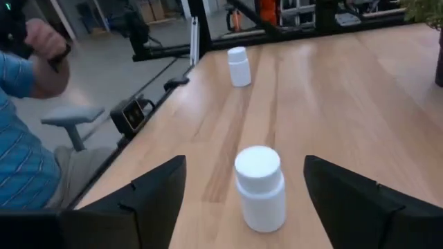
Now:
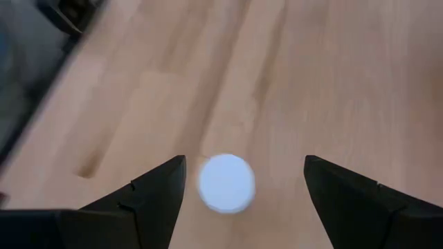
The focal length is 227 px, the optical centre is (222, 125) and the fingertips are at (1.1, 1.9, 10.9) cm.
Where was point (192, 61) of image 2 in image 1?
[215, 133]
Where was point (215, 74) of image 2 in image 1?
[234, 136]
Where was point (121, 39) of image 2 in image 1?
[162, 131]
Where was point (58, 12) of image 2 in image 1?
[125, 117]
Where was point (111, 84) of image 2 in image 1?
[154, 156]
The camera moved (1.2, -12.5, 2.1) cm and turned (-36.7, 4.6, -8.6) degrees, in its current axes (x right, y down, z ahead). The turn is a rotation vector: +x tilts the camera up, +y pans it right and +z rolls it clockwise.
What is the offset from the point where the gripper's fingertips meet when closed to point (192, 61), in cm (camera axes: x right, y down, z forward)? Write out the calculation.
Same point in image 1: (215, 133)
Lens distortion: small
With the camera's turn undone = (215, 133) rotated by (36.7, -4.6, 8.6) degrees = (204, -35)
Parallax in y = -35 - 61 = -96 px
Pixels from centre = -35 - 125 = -160 px
Depth = (focal length * move down - pixels from centre * move ahead) / parallax = (227 * (-12.5) - (-160) * 2.1) / (-96) = (-2837.5 - (-336)) / (-96) = -2501.5 / (-96) = 26.1 cm
Right of the camera = (x - centre x) * depth / focal length = (192 - 222) * 26.1 / 227 = -3.4 cm
Down from the camera = (y - centre y) * depth / focal length = (61 - 125) * 26.1 / 227 = -7.4 cm
From the fingertips = (right, down, depth) - fingertips = (-3.4, -7.4, 26.1) - (1.1, 1.9, 10.9) = (-4.5, -9.3, 15.2) cm
Would closing now pinch that exact spot? no
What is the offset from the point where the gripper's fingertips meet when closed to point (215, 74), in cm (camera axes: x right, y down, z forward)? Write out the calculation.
Same point in image 1: (234, 136)
Lens distortion: small
With the camera's turn undone = (234, 136) rotated by (36.7, -4.6, 8.6) degrees = (226, -26)
Parallax in y = -26 - 74 = -100 px
Pixels from centre = -26 - 125 = -151 px
Depth = (focal length * move down - pixels from centre * move ahead) / parallax = (227 * (-12.5) - (-151) * 2.1) / (-100) = (-2837.5 - (-317.1)) / (-100) = -2520.4 / (-100) = 25.2 cm
Right of the camera = (x - centre x) * depth / focal length = (215 - 222) * 25.2 / 227 = -0.8 cm
Down from the camera = (y - centre y) * depth / focal length = (74 - 125) * 25.2 / 227 = -5.7 cm
From the fingertips = (right, down, depth) - fingertips = (-0.8, -5.7, 25.2) - (1.1, 1.9, 10.9) = (-1.9, -7.6, 14.3) cm
Would closing now pinch that exact spot? no
